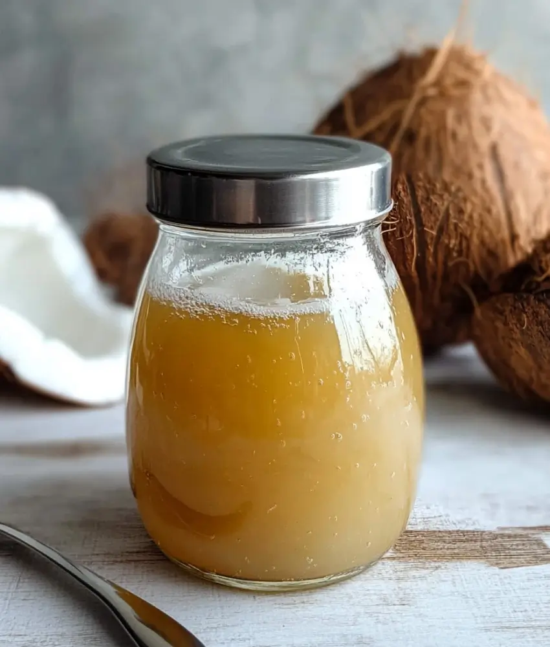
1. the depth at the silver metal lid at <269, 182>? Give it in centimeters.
30.5
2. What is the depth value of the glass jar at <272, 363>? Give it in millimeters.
314
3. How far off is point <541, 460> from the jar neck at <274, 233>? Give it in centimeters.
15.4
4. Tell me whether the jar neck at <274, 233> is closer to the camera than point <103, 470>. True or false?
True.
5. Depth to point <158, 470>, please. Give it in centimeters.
33.1
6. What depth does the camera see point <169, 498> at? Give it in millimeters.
332
